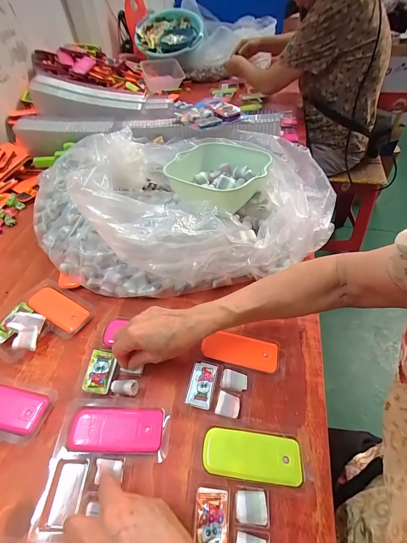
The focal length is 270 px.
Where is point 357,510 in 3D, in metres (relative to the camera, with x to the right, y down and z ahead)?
(0.186, 0.289, 0.330)

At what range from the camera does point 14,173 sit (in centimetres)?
70.8

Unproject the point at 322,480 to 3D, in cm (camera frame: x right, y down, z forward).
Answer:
(12.8, 22.4, 29.3)

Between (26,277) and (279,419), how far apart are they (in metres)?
0.491

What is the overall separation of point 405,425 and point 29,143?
90.4cm

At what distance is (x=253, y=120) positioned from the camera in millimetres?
640

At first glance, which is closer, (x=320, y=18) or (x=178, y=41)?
(x=320, y=18)

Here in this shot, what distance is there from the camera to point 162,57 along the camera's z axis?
3.877 feet

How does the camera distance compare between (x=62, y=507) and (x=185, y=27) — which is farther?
(x=185, y=27)

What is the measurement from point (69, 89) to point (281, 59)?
670 millimetres

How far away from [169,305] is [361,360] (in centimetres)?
95.7

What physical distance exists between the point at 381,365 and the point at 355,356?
0.103 metres

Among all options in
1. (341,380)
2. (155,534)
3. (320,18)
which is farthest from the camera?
(341,380)

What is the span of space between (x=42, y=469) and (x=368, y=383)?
108.3 cm

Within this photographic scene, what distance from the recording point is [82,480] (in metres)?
0.291

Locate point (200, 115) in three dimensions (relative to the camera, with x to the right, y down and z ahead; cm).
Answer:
(-0.7, -35.2, 61.7)

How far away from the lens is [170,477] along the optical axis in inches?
11.83

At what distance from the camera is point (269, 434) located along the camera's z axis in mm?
313

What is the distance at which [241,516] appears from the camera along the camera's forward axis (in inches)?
10.43

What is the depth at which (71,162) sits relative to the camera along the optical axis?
0.614m

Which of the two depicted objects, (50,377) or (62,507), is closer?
(62,507)

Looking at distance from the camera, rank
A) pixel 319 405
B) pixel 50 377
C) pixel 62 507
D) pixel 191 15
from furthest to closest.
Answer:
pixel 191 15 → pixel 50 377 → pixel 319 405 → pixel 62 507

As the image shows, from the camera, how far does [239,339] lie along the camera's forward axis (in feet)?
1.282
